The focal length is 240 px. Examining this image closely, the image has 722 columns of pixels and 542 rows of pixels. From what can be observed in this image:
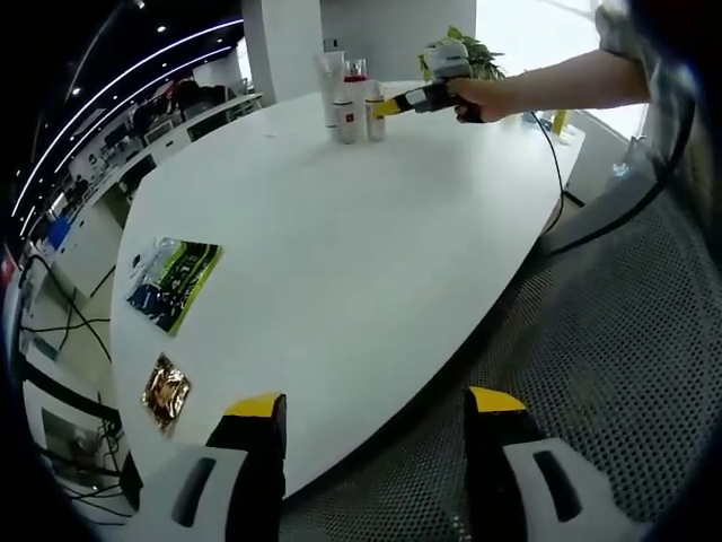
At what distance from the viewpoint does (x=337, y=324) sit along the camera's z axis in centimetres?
17.8

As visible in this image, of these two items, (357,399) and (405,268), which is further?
(405,268)

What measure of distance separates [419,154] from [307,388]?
0.365 metres

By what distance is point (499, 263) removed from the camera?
20.5 cm

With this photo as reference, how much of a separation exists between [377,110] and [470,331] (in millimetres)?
368

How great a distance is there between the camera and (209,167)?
1.327ft

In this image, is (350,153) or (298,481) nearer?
(298,481)

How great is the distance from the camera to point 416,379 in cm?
15.1

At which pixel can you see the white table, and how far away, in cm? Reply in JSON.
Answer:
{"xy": [339, 248], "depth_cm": 22.2}

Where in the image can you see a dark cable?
(557, 168)

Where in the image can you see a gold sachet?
(166,392)

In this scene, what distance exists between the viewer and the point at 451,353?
6.29 inches

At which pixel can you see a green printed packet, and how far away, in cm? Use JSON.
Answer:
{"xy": [175, 282], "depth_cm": 20.8}

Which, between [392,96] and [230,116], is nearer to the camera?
[392,96]

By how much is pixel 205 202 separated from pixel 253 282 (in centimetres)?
23.4

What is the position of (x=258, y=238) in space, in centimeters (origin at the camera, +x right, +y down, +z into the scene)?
(-12.4, -5.2, 23.9)

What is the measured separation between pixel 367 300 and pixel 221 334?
131 millimetres

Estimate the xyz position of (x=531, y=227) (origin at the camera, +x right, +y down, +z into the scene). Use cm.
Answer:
(19.4, -7.1, 23.6)

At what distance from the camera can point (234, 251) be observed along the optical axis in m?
0.231

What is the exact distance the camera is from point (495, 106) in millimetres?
252

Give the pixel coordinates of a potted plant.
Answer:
(481, 54)

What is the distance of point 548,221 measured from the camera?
9.58 inches
